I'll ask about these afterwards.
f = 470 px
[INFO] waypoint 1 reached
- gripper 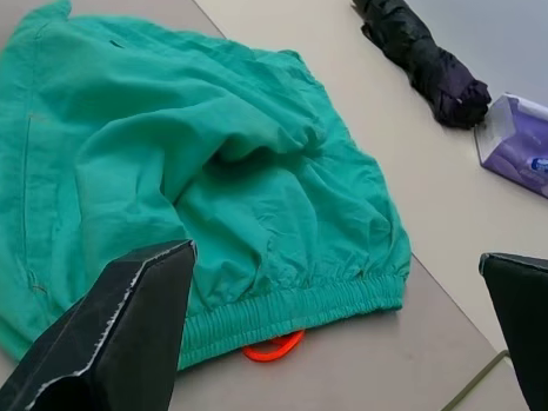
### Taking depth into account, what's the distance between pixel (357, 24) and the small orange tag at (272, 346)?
roughly 55.9 centimetres

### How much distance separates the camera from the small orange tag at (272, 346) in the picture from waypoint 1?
It's 27.1 centimetres away.

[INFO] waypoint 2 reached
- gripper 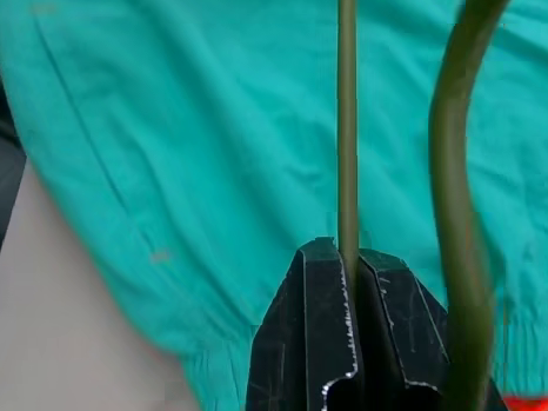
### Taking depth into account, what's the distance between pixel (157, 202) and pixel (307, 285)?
Straight line: 12.8 centimetres.

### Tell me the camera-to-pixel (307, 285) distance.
Its depth is about 7.3 centimetres.

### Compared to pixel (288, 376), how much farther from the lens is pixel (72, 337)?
Approximately 12.4 centimetres.

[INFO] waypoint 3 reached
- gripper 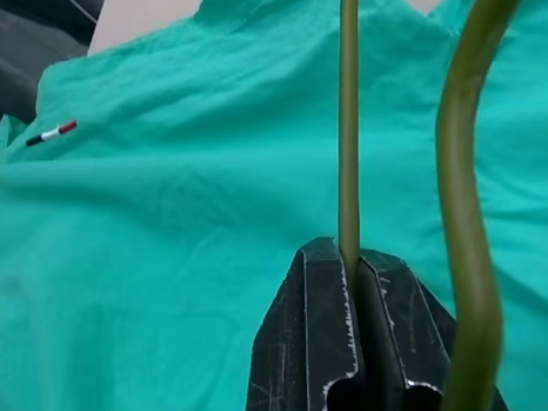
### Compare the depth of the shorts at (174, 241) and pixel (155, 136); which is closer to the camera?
The shorts at (174, 241) is in front.

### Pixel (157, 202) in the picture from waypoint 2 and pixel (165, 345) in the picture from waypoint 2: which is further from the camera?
It would be pixel (157, 202) in the picture from waypoint 2.

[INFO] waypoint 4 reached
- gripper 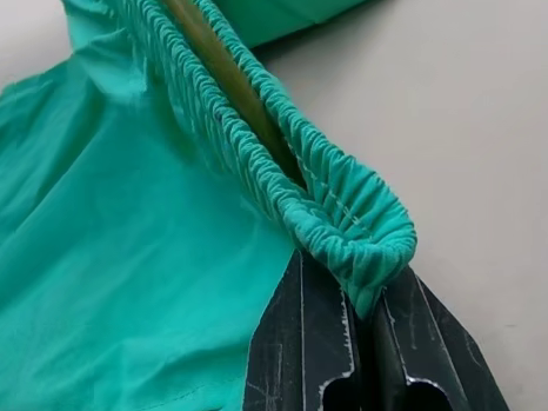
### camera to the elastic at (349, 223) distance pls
That's 7.4 centimetres.

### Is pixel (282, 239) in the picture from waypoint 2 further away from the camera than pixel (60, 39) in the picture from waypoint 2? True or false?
False

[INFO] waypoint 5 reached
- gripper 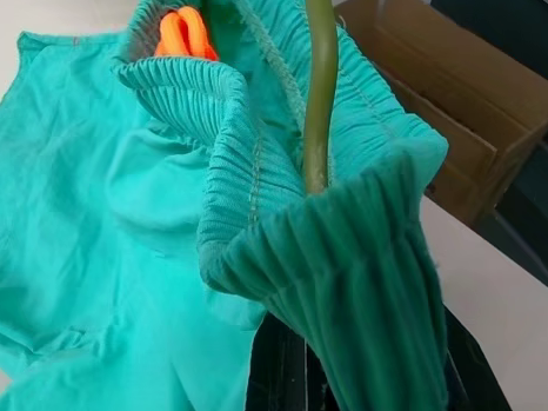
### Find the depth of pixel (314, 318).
Approximately 6.2 centimetres.

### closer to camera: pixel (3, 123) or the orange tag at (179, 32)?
The orange tag at (179, 32).

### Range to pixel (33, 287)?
I'd estimate 27.1 centimetres.

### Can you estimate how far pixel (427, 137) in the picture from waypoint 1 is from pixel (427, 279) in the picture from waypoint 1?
It's about 22.7 centimetres.

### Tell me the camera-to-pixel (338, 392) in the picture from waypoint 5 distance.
I'd say 6.1 centimetres.

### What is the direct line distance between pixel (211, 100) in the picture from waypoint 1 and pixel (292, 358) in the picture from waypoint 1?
I'd say 17.5 centimetres.

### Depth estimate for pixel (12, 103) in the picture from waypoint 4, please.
29.1 centimetres or so.

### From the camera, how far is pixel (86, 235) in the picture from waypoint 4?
It's 21.5 centimetres away.

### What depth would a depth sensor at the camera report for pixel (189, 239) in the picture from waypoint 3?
About 18.4 centimetres.

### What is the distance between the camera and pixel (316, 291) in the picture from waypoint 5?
Roughly 6.2 centimetres.

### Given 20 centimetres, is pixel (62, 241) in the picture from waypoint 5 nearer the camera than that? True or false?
False

